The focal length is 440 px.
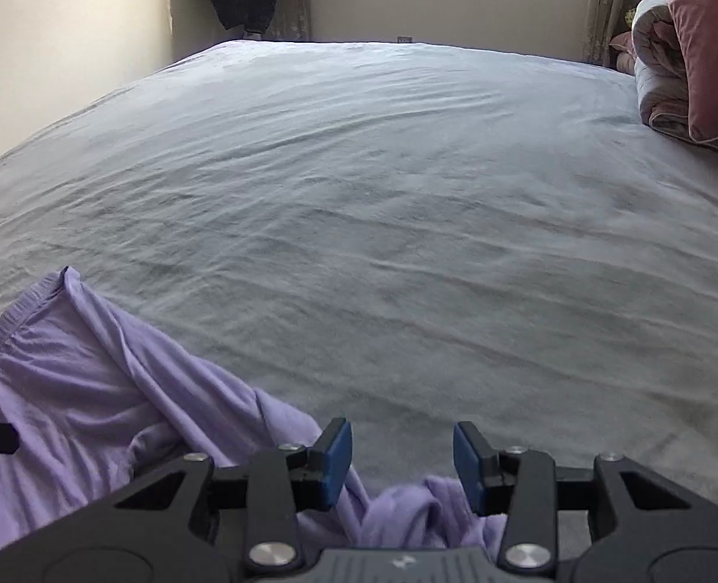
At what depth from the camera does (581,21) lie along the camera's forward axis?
1.723 meters

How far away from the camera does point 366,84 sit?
825 mm

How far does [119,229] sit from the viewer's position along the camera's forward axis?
43.7 centimetres

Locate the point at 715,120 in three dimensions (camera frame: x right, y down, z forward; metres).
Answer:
(0.533, -0.279, 0.463)

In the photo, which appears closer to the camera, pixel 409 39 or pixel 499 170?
pixel 499 170

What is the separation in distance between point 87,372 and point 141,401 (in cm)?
7.0

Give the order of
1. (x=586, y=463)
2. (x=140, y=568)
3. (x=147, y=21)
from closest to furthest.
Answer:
(x=140, y=568) → (x=586, y=463) → (x=147, y=21)

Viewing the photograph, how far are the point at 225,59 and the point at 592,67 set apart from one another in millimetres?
1206

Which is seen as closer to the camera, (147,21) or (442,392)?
(442,392)

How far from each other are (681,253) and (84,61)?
2267 millimetres

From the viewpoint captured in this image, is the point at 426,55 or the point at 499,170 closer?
the point at 499,170

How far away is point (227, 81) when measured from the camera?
99.7 cm

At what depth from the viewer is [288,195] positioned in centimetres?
44.4

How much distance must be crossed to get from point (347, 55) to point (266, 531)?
4.296 ft

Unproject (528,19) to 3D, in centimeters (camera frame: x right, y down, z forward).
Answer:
(84.7, -146.4, 185.5)

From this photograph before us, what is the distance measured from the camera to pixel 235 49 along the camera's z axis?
1.443 m

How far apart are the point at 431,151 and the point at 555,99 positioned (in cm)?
42.1

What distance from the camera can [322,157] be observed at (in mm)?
523

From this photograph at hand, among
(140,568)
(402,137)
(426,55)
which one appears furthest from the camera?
(426,55)

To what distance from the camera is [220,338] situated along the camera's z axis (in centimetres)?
29.2

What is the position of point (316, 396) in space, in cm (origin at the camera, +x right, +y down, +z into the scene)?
(-2.5, 6.1, 24.8)

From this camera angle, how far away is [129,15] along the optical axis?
1667mm

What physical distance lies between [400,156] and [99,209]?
0.388 m
